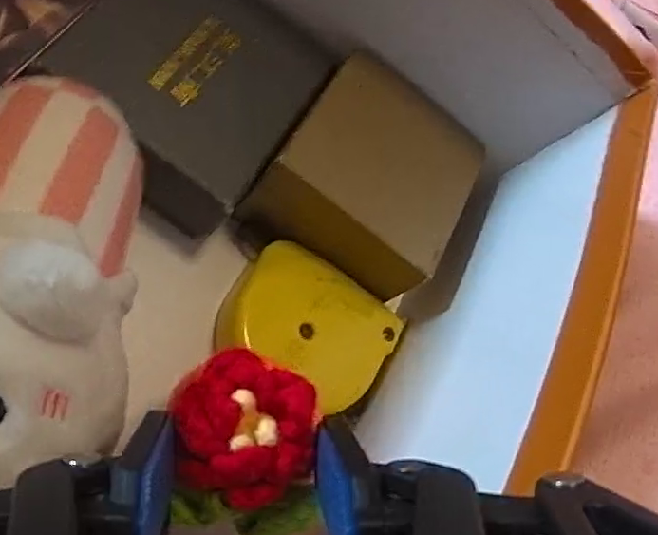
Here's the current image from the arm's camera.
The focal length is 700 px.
(1) Find the distance between pixel x=83, y=14 and the camera.
A) 0.096 m B) 0.138 m C) 0.199 m D) 0.067 m
Solution: C
(2) Which of pixel x=484, y=82 and pixel x=267, y=460 is at the greater distance from the camera?
A) pixel x=267, y=460 B) pixel x=484, y=82
Solution: B
(3) Along the viewing direction, how far away is pixel x=355, y=272?
A) 0.337 m B) 0.228 m
Solution: B
